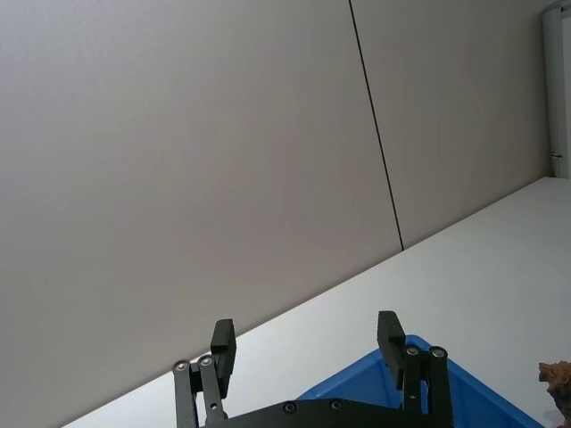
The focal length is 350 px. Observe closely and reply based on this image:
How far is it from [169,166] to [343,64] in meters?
0.320

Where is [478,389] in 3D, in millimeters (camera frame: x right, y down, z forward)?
(161, 152, 293)

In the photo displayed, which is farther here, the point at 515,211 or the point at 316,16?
the point at 515,211

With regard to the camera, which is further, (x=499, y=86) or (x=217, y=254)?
(x=499, y=86)

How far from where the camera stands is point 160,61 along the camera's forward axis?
1.534ft

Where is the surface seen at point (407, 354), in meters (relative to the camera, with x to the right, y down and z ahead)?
(0.052, 0.063, 0.151)

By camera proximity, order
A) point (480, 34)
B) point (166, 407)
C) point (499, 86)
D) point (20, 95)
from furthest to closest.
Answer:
1. point (499, 86)
2. point (480, 34)
3. point (166, 407)
4. point (20, 95)

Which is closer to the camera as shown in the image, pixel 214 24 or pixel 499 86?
pixel 214 24

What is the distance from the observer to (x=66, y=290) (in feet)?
1.540

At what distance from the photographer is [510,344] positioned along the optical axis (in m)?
0.418

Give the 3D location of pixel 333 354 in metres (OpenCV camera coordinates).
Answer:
(0.064, 0.202, 0.485)

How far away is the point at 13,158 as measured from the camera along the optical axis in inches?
16.68

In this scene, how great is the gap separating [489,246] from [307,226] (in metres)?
0.328

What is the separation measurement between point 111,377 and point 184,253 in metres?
0.210

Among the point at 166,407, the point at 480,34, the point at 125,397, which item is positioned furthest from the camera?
the point at 480,34

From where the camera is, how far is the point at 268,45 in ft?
1.701

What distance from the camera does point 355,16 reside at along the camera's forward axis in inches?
22.11

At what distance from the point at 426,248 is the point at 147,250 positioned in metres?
0.496

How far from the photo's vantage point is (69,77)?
43.2 cm

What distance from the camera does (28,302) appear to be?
45.3cm

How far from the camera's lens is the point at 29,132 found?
42.6 cm

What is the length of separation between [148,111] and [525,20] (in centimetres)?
74.0

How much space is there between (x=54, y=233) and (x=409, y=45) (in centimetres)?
62.3
